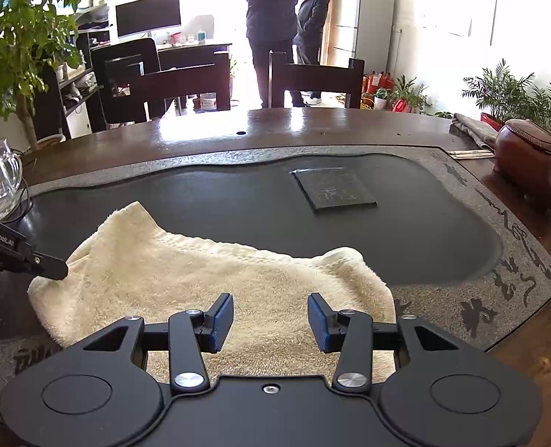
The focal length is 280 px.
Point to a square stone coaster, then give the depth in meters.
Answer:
[333, 192], 0.358 meters

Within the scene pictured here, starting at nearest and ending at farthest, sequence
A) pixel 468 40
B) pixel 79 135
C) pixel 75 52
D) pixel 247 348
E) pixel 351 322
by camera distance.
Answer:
pixel 351 322 < pixel 247 348 < pixel 75 52 < pixel 79 135 < pixel 468 40

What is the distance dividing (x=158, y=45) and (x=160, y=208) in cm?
259.2

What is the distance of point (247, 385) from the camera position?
5.4 centimetres

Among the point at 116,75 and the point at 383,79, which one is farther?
the point at 383,79

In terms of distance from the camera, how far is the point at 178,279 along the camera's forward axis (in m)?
0.231

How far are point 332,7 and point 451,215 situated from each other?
3791 millimetres

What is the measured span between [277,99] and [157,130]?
2.082 ft

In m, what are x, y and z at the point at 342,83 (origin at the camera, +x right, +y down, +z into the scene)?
(0.273, -0.572, 1.010)

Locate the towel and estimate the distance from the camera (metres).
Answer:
(205, 278), 0.233 metres

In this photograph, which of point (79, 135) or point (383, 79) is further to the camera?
point (383, 79)

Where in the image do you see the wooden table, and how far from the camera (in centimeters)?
[309, 129], 52.3 centimeters

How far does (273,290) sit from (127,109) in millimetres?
1811

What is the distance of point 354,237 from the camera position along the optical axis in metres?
0.296

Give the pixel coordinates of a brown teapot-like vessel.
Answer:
(528,158)

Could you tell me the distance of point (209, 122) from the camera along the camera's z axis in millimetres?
533

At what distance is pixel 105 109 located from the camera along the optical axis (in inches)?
59.25

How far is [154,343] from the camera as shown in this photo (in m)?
0.080

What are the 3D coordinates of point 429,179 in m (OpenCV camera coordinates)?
(0.256, -0.075, 0.408)

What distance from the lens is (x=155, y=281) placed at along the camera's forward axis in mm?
228

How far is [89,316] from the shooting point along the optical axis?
6.38 inches
